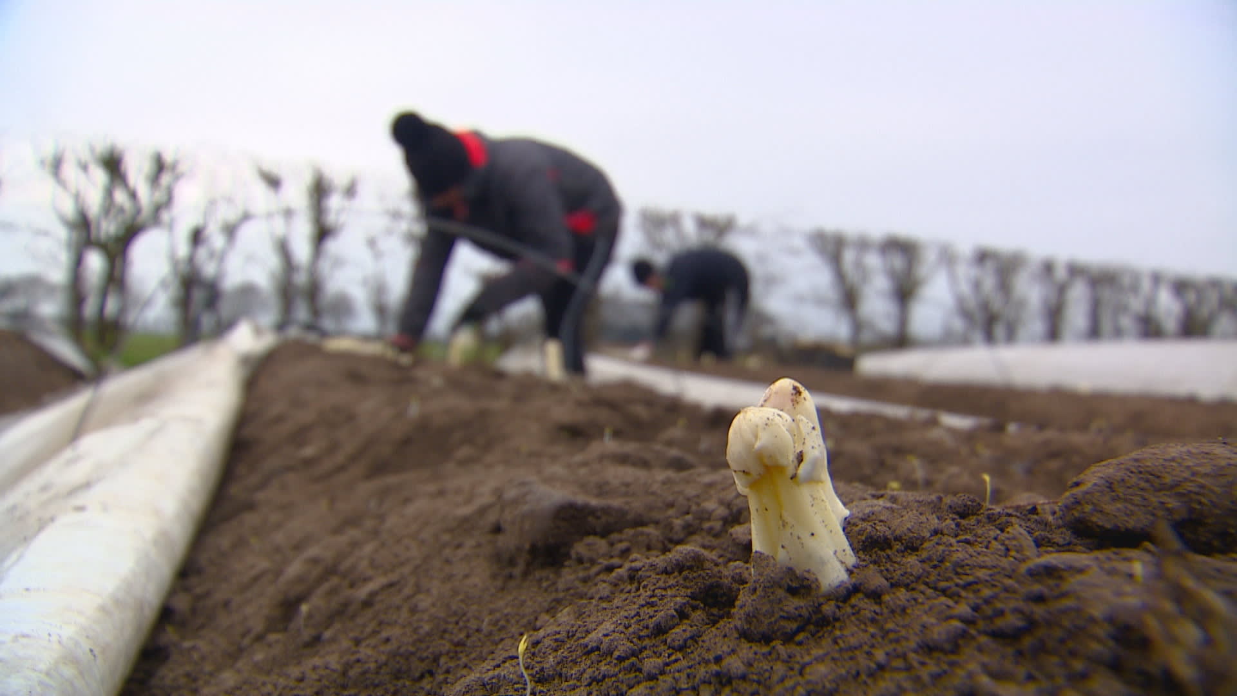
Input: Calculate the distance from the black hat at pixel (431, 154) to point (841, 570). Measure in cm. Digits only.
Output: 201.8
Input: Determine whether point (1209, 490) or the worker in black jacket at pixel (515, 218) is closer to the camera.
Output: point (1209, 490)
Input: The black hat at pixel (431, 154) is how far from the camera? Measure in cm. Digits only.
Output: 245.9
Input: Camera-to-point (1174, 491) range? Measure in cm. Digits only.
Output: 81.1
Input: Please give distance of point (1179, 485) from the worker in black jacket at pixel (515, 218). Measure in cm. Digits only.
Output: 220.5
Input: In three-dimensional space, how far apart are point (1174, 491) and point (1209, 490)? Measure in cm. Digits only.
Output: 3.1
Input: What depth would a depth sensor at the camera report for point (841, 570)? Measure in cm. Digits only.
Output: 84.9
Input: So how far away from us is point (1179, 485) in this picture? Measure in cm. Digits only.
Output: 81.2
